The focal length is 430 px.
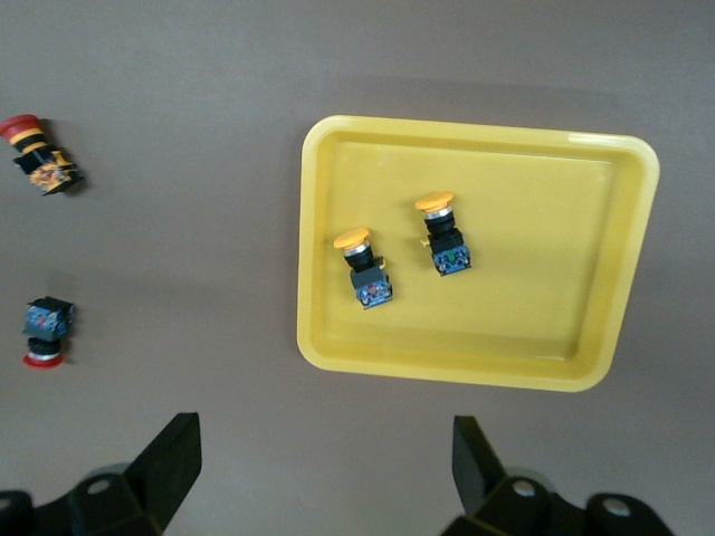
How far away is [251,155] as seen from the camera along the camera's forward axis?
1.457 ft

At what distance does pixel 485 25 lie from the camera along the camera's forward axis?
39.6 cm

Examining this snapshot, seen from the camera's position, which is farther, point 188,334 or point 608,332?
point 188,334

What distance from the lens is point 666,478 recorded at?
0.512m

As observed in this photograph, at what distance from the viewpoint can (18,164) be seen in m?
0.430

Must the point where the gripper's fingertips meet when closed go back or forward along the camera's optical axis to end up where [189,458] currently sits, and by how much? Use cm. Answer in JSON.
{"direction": "back", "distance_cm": 2.3}

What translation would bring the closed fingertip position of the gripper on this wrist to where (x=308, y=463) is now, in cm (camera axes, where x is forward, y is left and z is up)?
(38.1, 5.4, -18.6)

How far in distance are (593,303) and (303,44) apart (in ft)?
1.298

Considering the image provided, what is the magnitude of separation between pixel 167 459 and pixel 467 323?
39.6cm

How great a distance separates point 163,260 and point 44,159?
0.492ft

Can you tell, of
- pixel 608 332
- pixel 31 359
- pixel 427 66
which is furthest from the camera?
pixel 31 359

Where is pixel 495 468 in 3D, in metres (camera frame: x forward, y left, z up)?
(0.115, -0.036, -0.053)

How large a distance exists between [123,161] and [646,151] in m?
0.516

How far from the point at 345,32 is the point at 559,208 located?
0.271 metres

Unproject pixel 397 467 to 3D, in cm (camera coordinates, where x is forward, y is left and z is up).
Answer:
(53.6, -4.6, -24.6)

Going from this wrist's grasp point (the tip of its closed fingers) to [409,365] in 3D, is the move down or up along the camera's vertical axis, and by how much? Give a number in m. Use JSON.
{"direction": "down", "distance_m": 0.045}

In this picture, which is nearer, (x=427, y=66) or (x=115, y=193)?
(x=427, y=66)

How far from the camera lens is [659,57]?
393 mm

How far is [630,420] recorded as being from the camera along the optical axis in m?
0.495

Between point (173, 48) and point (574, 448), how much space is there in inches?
24.43

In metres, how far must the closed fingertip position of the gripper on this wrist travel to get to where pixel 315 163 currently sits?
0.301

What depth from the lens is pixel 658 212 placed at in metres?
0.431

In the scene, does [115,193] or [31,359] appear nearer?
[115,193]

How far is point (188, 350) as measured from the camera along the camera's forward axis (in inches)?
20.17

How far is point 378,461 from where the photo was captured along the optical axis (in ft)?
1.757

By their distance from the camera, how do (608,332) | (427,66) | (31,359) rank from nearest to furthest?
(427,66)
(608,332)
(31,359)

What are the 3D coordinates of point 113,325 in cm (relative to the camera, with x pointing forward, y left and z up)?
(50.9, 29.3, -6.6)
